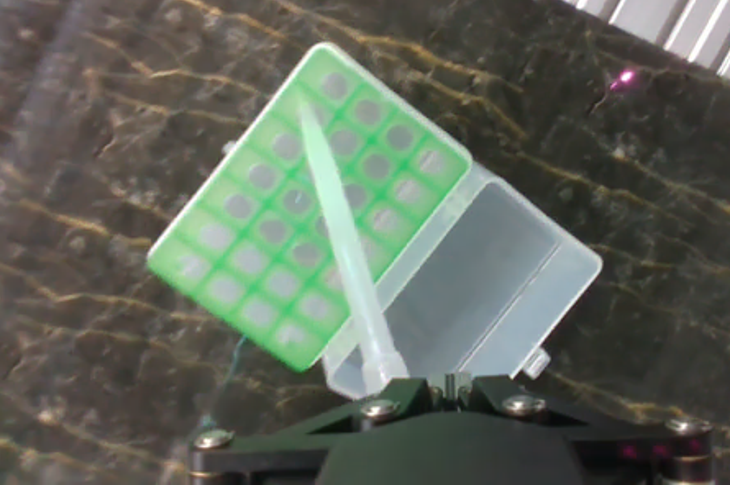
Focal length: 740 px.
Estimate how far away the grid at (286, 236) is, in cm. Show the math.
True size ≈ 12.5 cm
Endpoints: (222, 318), (398, 98)
Size in the image = √((398 − 222)² + (318 − 98)²) = 282 px
Distance = focal length × true size ÷ size in the image = 740 × 12.5 ÷ 282 = 32.8 cm
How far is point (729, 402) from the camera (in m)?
0.502
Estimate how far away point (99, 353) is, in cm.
45.2
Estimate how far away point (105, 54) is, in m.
0.430
